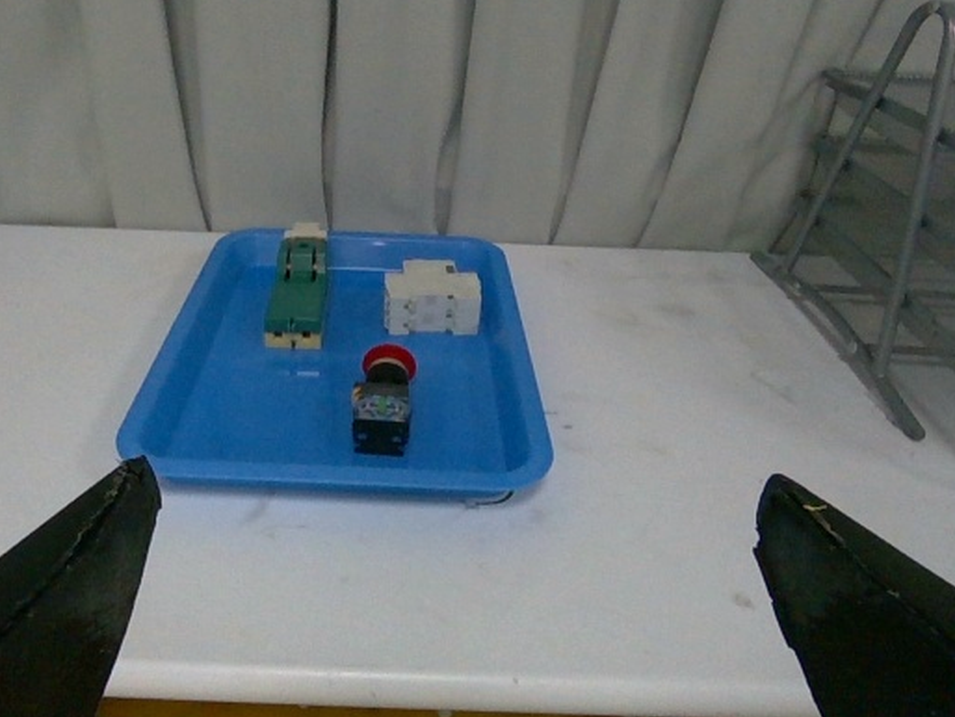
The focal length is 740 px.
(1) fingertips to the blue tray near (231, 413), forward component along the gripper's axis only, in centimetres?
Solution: 33.5 cm
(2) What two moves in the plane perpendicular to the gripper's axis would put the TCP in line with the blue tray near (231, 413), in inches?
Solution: 4.4 in left, 9.8 in down
